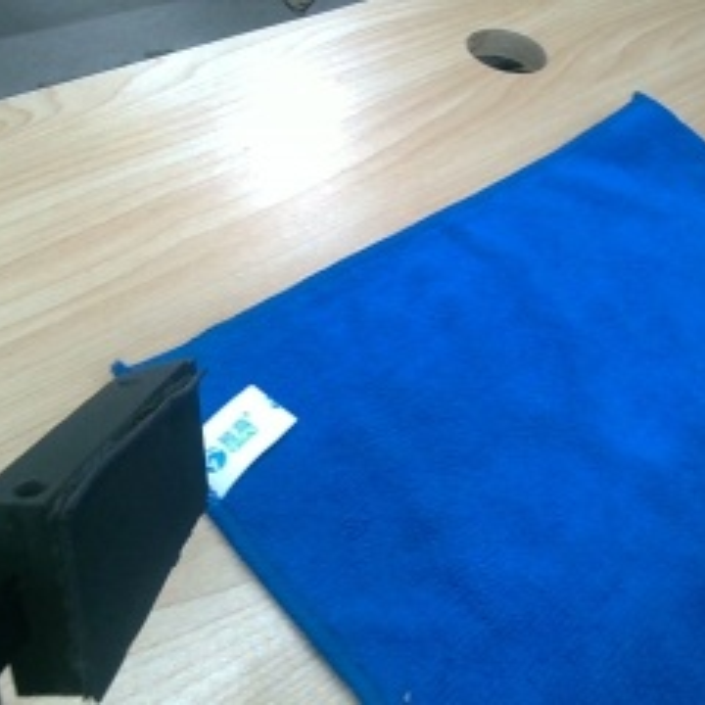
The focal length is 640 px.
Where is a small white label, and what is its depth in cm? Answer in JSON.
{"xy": [245, 436], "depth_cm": 20.5}
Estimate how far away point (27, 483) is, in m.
0.064
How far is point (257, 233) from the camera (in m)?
0.262
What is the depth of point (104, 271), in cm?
23.9
